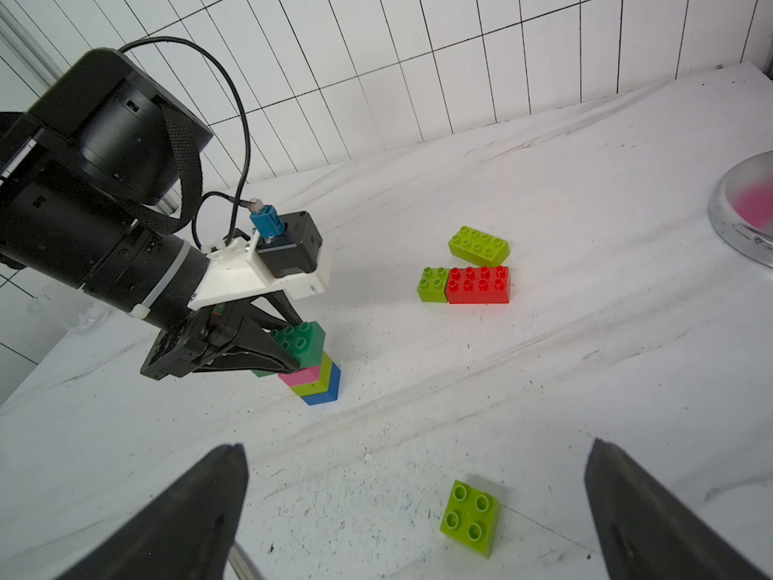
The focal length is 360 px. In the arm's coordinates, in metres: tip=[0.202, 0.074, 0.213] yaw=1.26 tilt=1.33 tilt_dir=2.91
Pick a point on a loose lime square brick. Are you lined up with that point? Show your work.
Loose lime square brick: at (470, 516)
Going straight down, the gripper lands: below the image
Offset right in the image ≈ -0.022 m
Offset up in the image ≈ 0.038 m
Image right, in the arm's axes = (cos(yaw), sin(yaw)) = (cos(1.26), sin(1.26)) = (0.306, 0.952)
Image up, in the arm's axes = (-sin(yaw), cos(yaw)) = (-0.952, 0.306)
Move = offset right * image right + offset up * image up = -0.022 * (0.306, 0.952) + 0.038 * (-0.952, 0.306) = (-0.043, -0.009) m
New position = tip + move = (0.202, 0.074) + (-0.043, -0.009) = (0.159, 0.065) m
Distance to move = sqrt((-0.043)^2 + (-0.009)^2) = 0.044 m
Lined up (within 0.02 m)? 0.044 >= 0.02, so no
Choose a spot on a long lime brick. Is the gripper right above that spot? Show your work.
Long lime brick: at (478, 244)
Going straight down, the gripper lands: below the image
Offset right in the image ≈ 0.016 m
Offset up in the image ≈ 0.283 m
Image right, in the arm's axes = (cos(yaw), sin(yaw)) = (cos(1.26), sin(1.26)) = (0.306, 0.952)
Image up, in the arm's axes = (-sin(yaw), cos(yaw)) = (-0.952, 0.306)
Move = offset right * image right + offset up * image up = 0.016 * (0.306, 0.952) + 0.283 * (-0.952, 0.306) = (-0.265, 0.102) m
New position = tip + move = (0.202, 0.074) + (-0.265, 0.102) = (-0.063, 0.176) m
Distance to move = sqrt((-0.265)^2 + 0.102^2) = 0.284 m
Lined up (within 0.02 m)? 0.284 >= 0.02, so no
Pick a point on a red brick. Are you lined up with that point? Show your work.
Red brick: at (476, 285)
Going straight down, the gripper lands: below the image
Offset right in the image ≈ 0.007 m
Offset up in the image ≈ 0.226 m
Image right, in the arm's axes = (cos(yaw), sin(yaw)) = (cos(1.26), sin(1.26)) = (0.306, 0.952)
Image up, in the arm's axes = (-sin(yaw), cos(yaw)) = (-0.952, 0.306)
Move = offset right * image right + offset up * image up = 0.007 * (0.306, 0.952) + 0.226 * (-0.952, 0.306) = (-0.213, 0.076) m
New position = tip + move = (0.202, 0.074) + (-0.213, 0.076) = (-0.011, 0.150) m
Distance to move = sqrt((-0.213)^2 + 0.076^2) = 0.226 m
Lined up (within 0.02 m)? 0.226 >= 0.02, so no
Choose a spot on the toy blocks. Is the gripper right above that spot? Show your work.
Toy blocks: at (316, 378)
Going straight down, the gripper lands: below the image
Offset right in the image ≈ -0.147 m
Offset up in the image ≈ 0.140 m
Image right, in the arm's axes = (cos(yaw), sin(yaw)) = (cos(1.26), sin(1.26)) = (0.306, 0.952)
Image up, in the arm's axes = (-sin(yaw), cos(yaw)) = (-0.952, 0.306)
Move = offset right * image right + offset up * image up = -0.147 * (0.306, 0.952) + 0.140 * (-0.952, 0.306) = (-0.178, -0.097) m
New position = tip + move = (0.202, 0.074) + (-0.178, -0.097) = (0.024, -0.023) m
Distance to move = sqrt((-0.178)^2 + (-0.097)^2) = 0.203 m
Lined up (within 0.02 m)? 0.203 >= 0.02, so no
